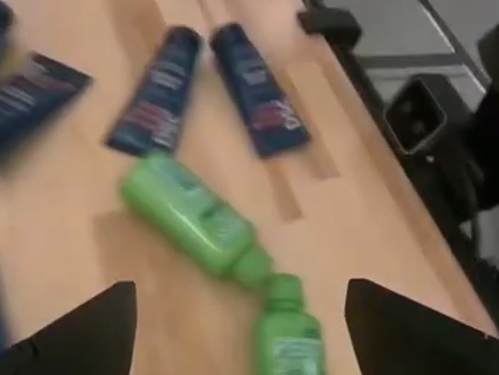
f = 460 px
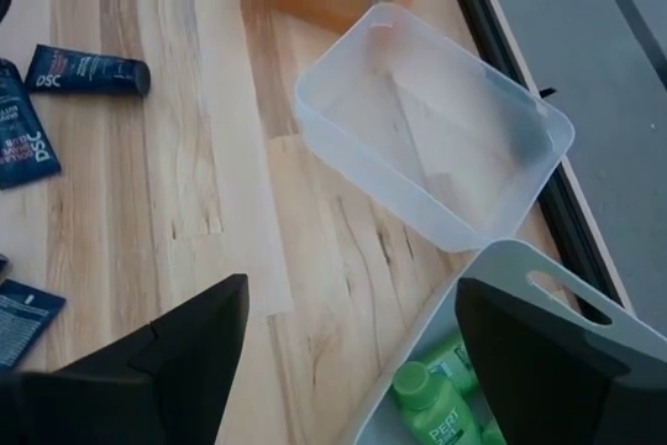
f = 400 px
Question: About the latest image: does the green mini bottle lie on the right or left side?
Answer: right

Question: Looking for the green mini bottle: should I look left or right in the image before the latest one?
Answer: left

